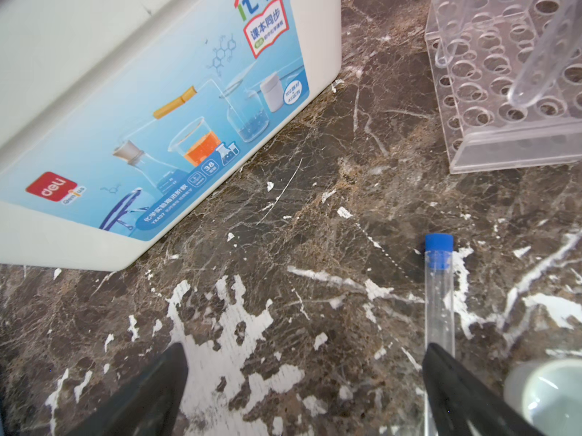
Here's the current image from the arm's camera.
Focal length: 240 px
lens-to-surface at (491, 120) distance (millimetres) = 142
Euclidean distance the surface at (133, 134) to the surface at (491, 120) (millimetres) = 211
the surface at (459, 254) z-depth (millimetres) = 153
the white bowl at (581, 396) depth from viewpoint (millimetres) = 108
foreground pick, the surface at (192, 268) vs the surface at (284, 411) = surface at (284, 411)
